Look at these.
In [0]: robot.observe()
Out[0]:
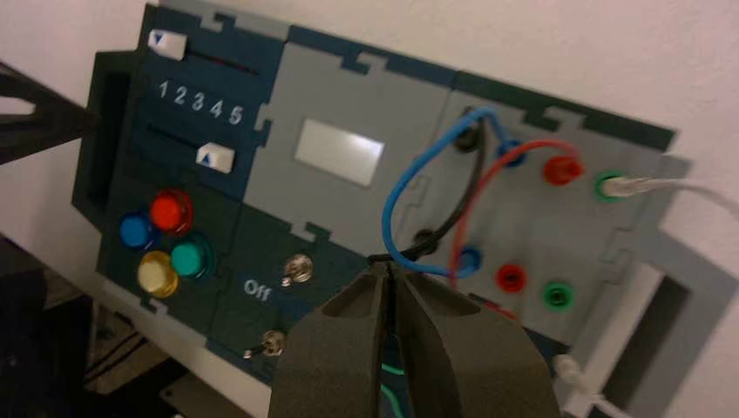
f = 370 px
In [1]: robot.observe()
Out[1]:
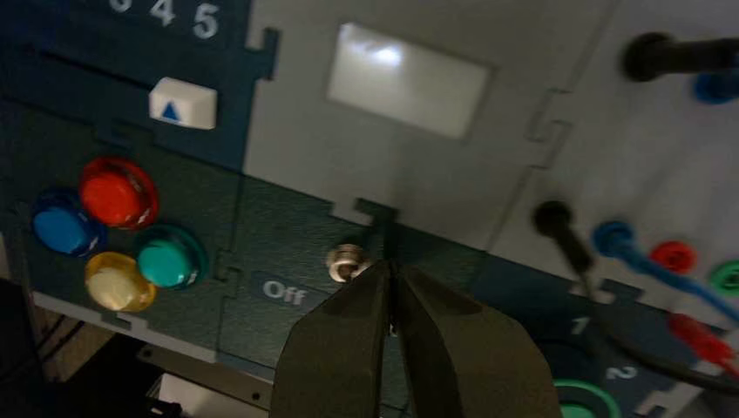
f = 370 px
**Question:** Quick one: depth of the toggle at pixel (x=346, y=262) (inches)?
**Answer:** Close to 5.8 inches.

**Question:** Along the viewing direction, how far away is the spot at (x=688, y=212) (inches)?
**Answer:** About 5.0 inches.

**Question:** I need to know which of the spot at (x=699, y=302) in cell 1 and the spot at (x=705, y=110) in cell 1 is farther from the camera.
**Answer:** I'd go with the spot at (x=699, y=302) in cell 1.

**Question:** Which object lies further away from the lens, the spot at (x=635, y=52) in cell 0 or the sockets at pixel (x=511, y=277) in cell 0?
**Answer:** The farther one is the spot at (x=635, y=52) in cell 0.

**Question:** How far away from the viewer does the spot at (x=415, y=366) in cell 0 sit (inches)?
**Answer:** 4.3 inches, roughly.

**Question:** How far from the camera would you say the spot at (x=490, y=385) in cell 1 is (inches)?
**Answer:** The spot at (x=490, y=385) in cell 1 sits about 2.7 inches away.

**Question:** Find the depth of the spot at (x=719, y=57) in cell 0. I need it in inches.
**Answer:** Its depth is about 9.0 inches.

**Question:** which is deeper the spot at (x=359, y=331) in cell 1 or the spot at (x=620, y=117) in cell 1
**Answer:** The spot at (x=620, y=117) in cell 1 is deeper.

